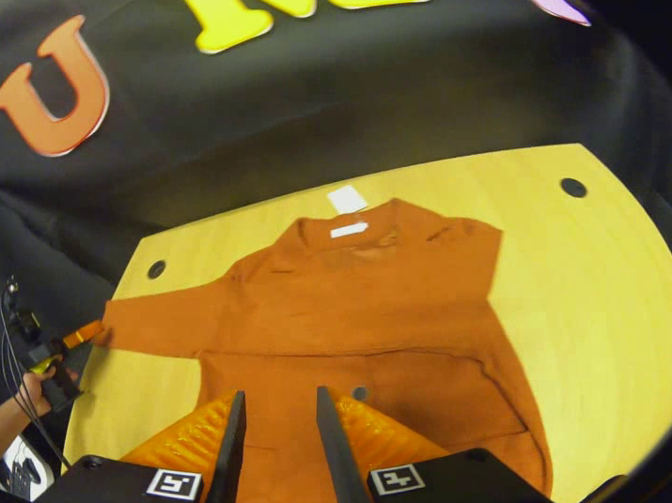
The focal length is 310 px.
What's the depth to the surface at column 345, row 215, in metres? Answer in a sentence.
Looking through the camera, the surface at column 345, row 215 is about 0.510 m away.

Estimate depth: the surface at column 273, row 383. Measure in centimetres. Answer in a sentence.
From the viewpoint of this photo, the surface at column 273, row 383 is 33.9 cm away.

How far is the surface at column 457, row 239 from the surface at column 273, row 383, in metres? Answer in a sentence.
The straight-line distance between the surface at column 457, row 239 and the surface at column 273, row 383 is 0.330 m.

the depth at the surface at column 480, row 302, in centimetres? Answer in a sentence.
Seen from the camera, the surface at column 480, row 302 lies at a depth of 33.7 cm.

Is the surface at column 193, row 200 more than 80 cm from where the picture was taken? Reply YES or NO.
NO.

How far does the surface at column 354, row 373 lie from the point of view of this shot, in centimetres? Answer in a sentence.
The distance from the camera to the surface at column 354, row 373 is 32.9 cm.

